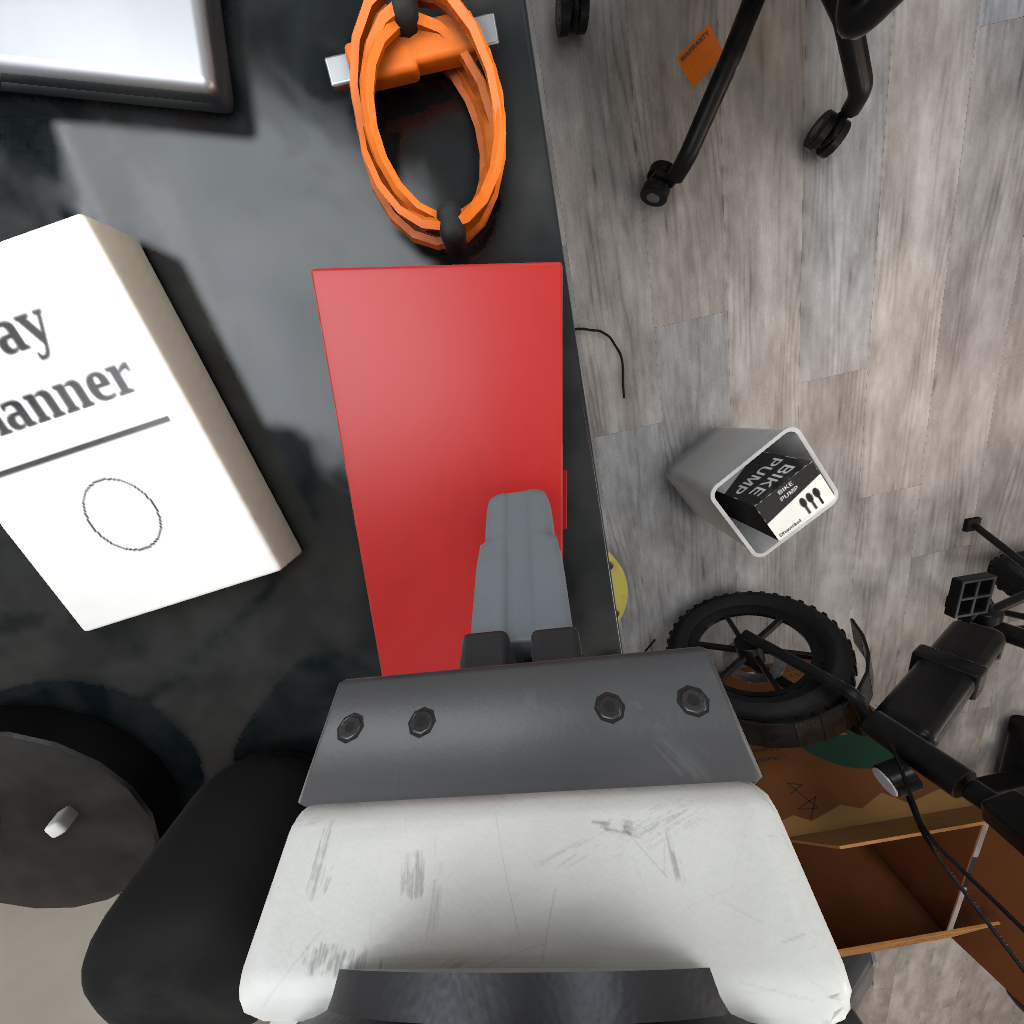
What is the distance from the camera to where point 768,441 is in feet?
2.43

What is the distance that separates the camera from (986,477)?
1066 mm

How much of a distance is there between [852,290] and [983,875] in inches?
53.31

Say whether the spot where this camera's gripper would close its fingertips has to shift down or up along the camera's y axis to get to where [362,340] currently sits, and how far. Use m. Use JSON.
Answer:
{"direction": "up", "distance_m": 0.063}

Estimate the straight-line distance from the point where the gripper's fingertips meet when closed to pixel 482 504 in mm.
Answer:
33

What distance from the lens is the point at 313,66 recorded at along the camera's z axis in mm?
153

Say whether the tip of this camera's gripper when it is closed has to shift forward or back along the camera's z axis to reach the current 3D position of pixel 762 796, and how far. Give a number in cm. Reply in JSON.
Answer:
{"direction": "back", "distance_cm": 8.2}

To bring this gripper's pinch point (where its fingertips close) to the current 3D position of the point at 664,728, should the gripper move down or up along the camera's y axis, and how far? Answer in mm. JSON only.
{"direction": "down", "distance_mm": 34}

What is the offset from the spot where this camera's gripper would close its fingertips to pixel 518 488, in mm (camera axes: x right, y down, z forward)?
(0, -9, 28)

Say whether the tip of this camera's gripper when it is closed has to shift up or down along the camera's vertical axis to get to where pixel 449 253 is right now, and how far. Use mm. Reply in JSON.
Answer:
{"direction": "up", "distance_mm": 116}

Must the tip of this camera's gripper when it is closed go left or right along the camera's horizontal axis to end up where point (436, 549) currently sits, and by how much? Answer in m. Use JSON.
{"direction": "left", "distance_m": 0.036}

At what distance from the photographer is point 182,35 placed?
0.14 metres

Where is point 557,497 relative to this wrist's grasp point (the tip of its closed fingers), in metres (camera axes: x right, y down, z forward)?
(0.017, -0.005, 0.030)

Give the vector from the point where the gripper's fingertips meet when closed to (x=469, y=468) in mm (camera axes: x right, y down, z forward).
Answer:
(-21, -17, 24)

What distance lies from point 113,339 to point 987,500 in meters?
1.81

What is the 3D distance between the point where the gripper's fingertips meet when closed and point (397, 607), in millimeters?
83

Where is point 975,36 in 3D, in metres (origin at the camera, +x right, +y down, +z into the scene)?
(0.957, -0.982, 0.768)

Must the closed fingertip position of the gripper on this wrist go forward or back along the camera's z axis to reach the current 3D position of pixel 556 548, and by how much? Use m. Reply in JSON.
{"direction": "back", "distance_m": 0.029}

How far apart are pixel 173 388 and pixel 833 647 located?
1.15m

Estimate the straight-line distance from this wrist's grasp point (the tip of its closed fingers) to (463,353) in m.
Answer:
0.06
